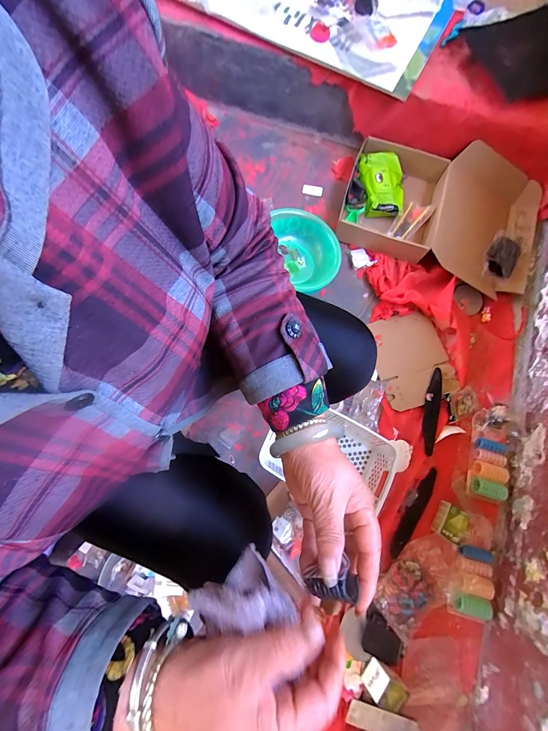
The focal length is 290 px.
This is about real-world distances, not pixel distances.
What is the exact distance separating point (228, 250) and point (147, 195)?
9.0 centimetres

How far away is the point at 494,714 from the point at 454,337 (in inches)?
33.48

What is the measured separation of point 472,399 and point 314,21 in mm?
1220

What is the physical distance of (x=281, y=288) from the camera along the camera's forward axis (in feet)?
0.975

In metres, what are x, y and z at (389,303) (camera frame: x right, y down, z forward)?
(0.328, -0.177, 0.820)

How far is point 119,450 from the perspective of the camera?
23.3cm

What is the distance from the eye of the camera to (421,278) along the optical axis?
0.854m

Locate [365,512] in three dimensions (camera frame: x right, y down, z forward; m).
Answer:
(0.076, 0.122, 0.240)

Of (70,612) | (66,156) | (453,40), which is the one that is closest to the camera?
(66,156)

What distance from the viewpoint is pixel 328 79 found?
838mm

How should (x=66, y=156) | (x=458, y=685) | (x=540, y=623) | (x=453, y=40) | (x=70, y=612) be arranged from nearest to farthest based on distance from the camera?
(x=66, y=156) < (x=70, y=612) < (x=540, y=623) < (x=458, y=685) < (x=453, y=40)

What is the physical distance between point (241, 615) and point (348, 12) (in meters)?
1.484

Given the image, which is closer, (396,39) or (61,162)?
(61,162)

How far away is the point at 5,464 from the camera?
0.173m

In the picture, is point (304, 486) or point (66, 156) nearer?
point (66, 156)

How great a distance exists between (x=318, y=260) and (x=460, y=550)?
0.847m

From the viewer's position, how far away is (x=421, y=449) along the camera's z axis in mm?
752

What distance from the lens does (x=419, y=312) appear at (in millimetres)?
827

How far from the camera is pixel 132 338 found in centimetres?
20.1

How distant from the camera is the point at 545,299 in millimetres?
829

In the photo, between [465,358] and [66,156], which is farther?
[465,358]

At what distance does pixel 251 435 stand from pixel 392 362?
43.9 centimetres

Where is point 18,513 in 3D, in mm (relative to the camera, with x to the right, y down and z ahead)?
(-165, 96, 187)
